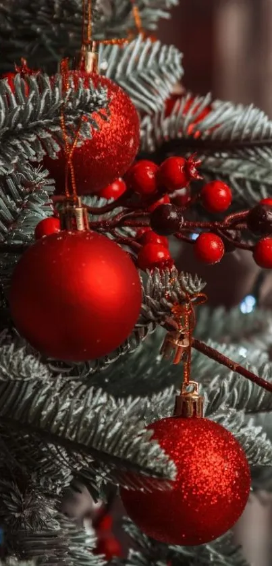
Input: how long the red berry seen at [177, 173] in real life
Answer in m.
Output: 0.022 m
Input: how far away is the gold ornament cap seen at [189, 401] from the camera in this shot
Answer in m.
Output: 0.447 m
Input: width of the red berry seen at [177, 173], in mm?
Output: 16 mm
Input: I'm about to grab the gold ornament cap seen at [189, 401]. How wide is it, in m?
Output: 0.013 m
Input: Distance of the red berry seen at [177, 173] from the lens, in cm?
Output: 46.0 cm
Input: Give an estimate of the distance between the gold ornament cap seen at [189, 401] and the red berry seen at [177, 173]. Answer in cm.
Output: 10.6 cm
